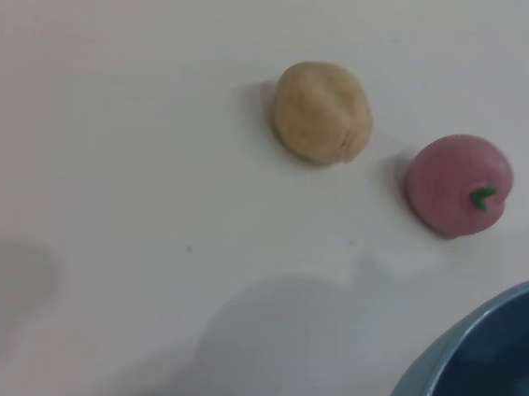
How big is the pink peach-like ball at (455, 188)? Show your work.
Actual size ≈ 6.5 cm
Edges: (422, 222), (497, 148)
Size in pixels = √((497 - 422)² + (222 - 148)²) = 105 px
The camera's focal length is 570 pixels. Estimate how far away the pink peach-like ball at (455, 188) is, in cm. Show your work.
Depth = focal length · actual size / size in pixels = 570 · 6.5 / 105 = 35.3 cm
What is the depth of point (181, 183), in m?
0.31
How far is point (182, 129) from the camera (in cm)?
32.5
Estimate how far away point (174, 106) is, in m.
0.33
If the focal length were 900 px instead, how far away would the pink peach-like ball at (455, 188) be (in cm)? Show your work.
Depth = focal length · actual size / size in pixels = 900 · 6.5 / 105 = 55.7 cm
